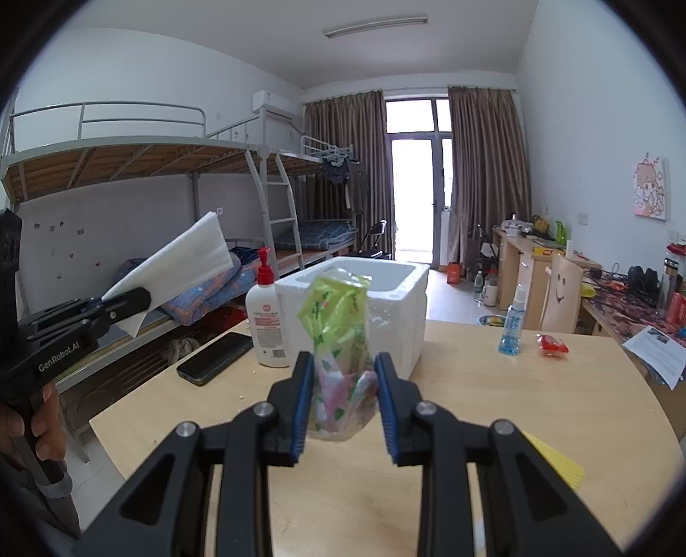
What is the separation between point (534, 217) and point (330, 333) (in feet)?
10.19

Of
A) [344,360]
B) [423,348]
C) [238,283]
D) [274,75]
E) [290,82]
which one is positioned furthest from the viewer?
[290,82]

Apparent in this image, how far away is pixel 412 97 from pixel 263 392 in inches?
165.83

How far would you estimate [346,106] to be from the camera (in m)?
3.30

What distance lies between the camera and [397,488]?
210 mm

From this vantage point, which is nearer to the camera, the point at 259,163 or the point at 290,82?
the point at 259,163

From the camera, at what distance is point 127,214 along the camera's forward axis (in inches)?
63.89

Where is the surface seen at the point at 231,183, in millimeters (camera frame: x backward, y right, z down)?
(-2712, -1318, -1278)

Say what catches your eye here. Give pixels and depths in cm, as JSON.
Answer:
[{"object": "blue spray bottle", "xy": [512, 330], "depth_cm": 40.2}, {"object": "red packet", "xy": [552, 344], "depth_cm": 38.1}, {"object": "white foam box", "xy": [399, 300], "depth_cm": 26.8}, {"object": "green plastic tissue pack", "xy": [339, 339], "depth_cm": 11.0}, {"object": "wooden table", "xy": [515, 403], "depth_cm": 29.9}, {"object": "lotion pump bottle", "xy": [268, 326], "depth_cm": 40.2}]

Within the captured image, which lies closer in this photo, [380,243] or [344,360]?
[344,360]

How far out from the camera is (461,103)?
2661 mm

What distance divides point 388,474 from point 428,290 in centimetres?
288.4

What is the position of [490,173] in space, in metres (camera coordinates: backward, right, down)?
(-2.847, 1.957, -1.582)

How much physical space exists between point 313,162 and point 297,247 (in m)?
1.15

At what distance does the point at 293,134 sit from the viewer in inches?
139.00

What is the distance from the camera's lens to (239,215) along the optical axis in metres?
2.92

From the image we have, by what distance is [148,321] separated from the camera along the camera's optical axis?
3.955ft

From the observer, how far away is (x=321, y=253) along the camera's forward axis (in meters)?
2.95
